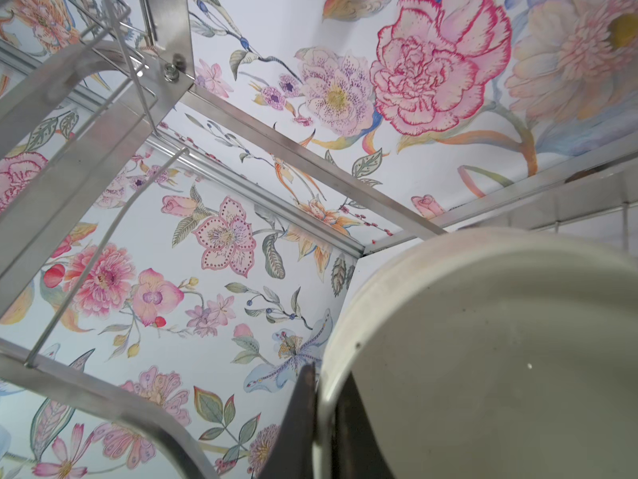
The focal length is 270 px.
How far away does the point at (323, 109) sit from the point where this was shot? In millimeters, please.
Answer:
375 mm
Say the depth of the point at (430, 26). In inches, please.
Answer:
9.4 in
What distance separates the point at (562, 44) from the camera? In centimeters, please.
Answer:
21.1 cm
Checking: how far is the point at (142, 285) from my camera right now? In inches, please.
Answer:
22.0 in
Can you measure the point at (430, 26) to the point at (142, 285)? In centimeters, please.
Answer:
62.9 cm
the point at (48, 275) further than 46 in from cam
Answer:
no
